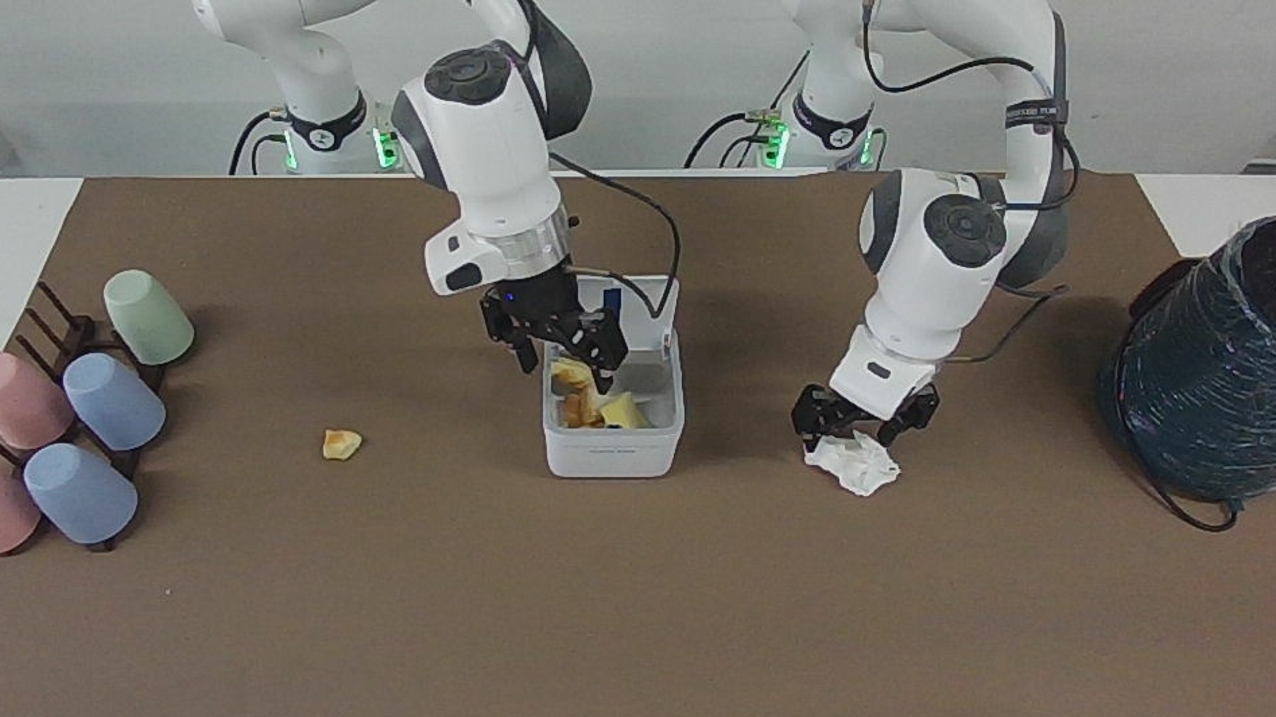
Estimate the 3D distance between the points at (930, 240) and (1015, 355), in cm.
48.0
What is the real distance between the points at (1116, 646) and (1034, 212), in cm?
47.0
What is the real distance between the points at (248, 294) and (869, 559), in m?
0.84
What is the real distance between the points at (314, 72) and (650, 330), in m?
0.65
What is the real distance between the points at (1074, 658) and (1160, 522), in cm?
21.4
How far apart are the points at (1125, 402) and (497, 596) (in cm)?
75.3
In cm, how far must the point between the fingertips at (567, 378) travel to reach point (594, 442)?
7.8
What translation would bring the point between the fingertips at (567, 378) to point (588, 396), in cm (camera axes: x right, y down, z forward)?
2.1, 2.8, 10.9
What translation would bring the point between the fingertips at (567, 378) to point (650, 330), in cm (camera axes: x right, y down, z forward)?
9.1, -4.9, 7.4
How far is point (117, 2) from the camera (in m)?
1.67
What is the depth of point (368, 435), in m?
0.98
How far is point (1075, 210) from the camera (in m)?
1.22
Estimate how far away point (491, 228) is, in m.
0.68
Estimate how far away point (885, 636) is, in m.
0.86
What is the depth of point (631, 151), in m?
2.04
